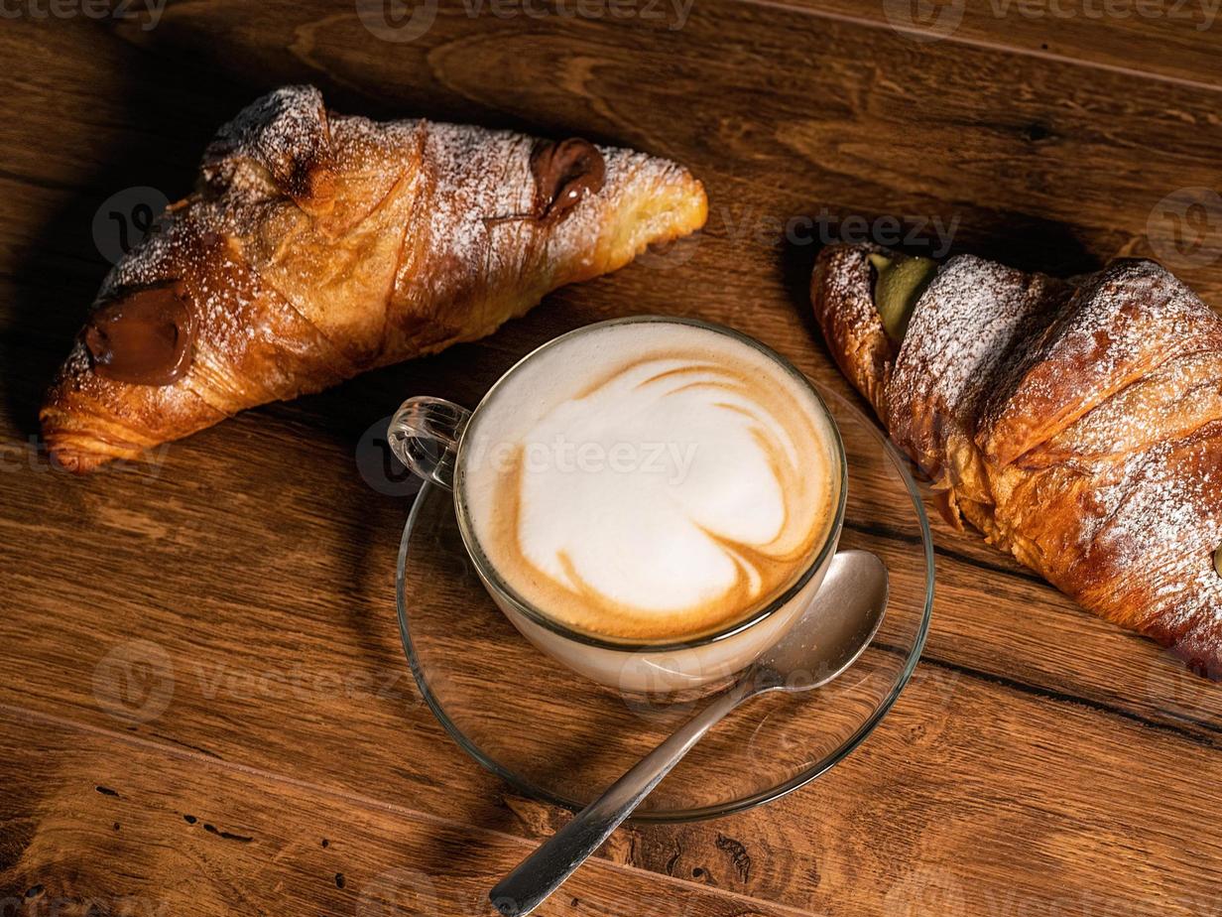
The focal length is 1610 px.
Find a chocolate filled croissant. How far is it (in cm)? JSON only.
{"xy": [339, 264], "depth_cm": 44.2}
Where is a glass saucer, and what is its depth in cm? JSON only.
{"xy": [620, 728], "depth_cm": 40.8}
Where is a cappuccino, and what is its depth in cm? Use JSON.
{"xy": [652, 480], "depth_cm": 36.5}
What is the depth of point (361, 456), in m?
0.456
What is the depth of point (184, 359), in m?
0.434
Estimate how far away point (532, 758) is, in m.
0.402
